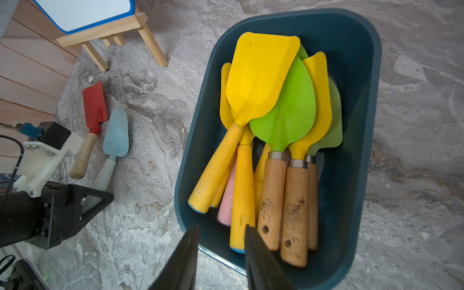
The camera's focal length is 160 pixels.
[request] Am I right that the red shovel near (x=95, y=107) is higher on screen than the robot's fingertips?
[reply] Yes.
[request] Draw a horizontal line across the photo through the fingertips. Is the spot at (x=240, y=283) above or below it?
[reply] Below.
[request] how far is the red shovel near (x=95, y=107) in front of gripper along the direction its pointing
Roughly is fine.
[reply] 29 cm.
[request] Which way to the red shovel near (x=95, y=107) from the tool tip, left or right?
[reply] Left.
